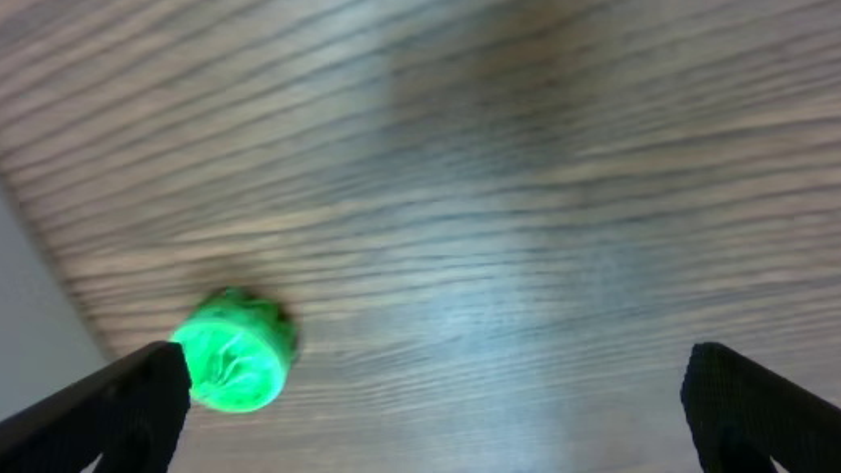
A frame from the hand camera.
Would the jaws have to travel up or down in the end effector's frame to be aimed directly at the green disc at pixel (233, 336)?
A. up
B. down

B.

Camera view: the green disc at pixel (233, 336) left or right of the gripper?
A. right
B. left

B.

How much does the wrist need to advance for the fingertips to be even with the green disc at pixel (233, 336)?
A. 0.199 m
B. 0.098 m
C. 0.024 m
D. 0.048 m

B.

